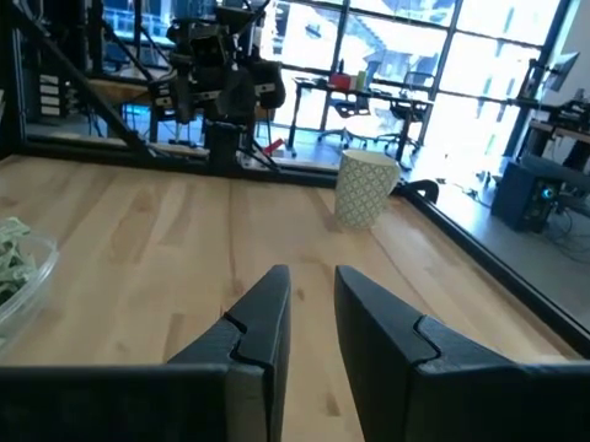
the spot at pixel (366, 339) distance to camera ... 8cm
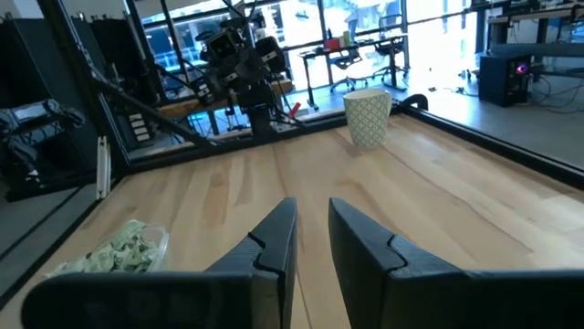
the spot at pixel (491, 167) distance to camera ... 45cm
